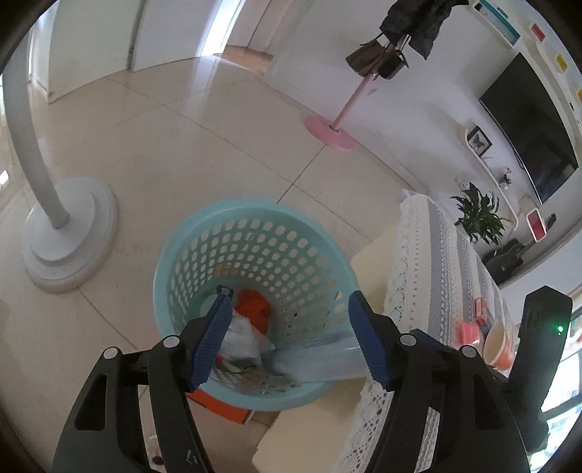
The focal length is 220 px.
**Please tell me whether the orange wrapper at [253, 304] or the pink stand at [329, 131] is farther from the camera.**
I think the pink stand.

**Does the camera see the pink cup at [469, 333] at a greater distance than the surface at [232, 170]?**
No.

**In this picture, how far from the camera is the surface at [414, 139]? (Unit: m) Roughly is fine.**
I'd estimate 1.33 metres.

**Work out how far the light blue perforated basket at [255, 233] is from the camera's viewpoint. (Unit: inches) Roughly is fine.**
14 inches.

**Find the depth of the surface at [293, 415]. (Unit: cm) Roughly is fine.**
I'd say 33 centimetres.

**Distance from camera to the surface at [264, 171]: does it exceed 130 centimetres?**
No.

